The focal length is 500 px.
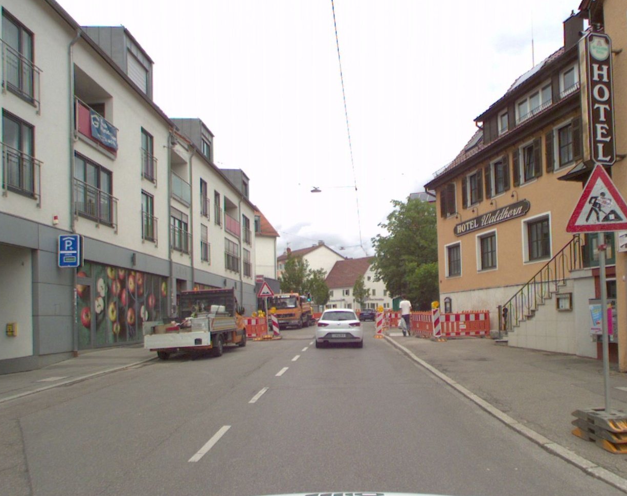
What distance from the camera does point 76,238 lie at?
15994 mm

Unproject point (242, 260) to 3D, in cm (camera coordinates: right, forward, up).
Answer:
(-565, 4078, -116)

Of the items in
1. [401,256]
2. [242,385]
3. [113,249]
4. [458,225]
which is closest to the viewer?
[242,385]

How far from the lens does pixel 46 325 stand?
1524 cm

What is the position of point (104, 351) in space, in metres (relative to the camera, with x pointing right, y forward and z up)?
(-7.58, 18.19, -3.80)

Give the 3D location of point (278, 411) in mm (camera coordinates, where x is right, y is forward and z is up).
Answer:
(-495, 7025, -2346)

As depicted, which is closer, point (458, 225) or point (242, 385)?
point (242, 385)

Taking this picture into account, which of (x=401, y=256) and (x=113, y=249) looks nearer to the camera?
(x=113, y=249)

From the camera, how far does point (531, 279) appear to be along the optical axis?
1718 centimetres

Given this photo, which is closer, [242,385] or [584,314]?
[242,385]

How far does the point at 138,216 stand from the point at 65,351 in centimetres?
765

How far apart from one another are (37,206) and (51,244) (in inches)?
47.4

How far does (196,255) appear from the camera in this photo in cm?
2950

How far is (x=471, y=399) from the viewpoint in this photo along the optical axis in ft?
25.2

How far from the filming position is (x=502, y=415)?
252 inches

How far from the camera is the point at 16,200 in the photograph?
47.7 ft

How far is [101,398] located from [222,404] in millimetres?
2625

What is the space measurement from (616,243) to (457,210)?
1250 centimetres

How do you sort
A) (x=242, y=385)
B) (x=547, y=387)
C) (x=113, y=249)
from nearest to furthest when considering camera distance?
(x=547, y=387) → (x=242, y=385) → (x=113, y=249)

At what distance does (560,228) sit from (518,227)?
13.8m

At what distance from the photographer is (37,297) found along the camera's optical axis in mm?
14976

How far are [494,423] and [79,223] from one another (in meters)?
15.7

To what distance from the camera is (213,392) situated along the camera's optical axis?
8.74m
